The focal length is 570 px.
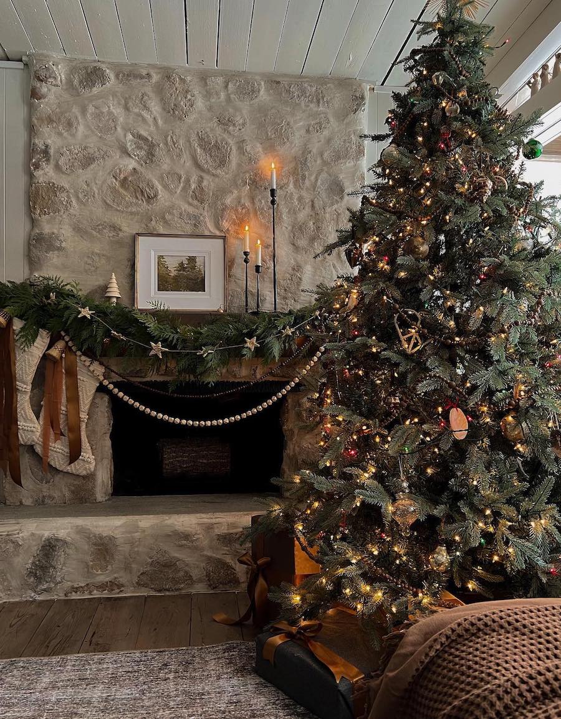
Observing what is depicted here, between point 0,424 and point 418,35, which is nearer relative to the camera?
point 418,35

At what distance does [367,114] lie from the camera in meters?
3.04

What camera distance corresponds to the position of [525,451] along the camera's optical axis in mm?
1614

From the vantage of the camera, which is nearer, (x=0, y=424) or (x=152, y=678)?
(x=152, y=678)

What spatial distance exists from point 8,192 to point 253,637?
2.34 meters

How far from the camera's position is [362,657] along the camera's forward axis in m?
1.56

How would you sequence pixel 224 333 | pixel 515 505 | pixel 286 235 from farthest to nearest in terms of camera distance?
pixel 286 235
pixel 224 333
pixel 515 505

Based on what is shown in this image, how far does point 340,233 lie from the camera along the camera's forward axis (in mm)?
2104

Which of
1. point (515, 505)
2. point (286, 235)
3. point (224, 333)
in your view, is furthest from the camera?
point (286, 235)

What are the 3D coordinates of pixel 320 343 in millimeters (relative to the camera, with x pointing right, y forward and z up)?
(176, 2496, 68)

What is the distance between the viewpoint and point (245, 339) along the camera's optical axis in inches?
97.1

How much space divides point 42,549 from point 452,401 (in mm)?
1790

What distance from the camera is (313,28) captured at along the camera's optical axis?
101 inches

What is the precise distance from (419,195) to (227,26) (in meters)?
1.45

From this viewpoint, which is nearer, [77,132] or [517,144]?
[517,144]

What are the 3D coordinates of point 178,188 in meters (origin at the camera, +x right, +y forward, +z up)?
(-0.52, 2.88, 0.86)

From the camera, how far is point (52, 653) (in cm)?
189

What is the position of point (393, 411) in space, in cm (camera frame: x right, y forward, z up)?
(34, 172, -16)

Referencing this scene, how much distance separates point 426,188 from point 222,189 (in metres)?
1.44

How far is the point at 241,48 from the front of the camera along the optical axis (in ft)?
8.87

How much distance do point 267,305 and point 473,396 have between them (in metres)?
1.51

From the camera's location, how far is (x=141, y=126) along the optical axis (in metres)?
2.87

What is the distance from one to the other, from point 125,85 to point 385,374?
83.2 inches
